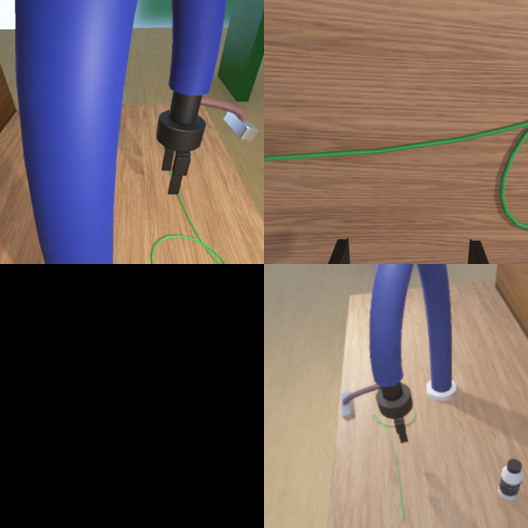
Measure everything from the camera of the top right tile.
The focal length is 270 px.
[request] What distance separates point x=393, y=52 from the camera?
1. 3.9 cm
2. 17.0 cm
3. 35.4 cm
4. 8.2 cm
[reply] 2. 17.0 cm
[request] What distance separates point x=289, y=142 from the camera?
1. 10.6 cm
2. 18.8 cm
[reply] 2. 18.8 cm
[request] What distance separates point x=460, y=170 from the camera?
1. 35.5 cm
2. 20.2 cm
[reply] 2. 20.2 cm
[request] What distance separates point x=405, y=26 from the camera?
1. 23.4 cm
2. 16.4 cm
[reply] 2. 16.4 cm
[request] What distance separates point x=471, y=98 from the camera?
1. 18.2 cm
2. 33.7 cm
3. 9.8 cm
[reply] 1. 18.2 cm
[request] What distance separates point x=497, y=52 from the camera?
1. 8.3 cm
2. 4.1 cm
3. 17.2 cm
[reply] 3. 17.2 cm
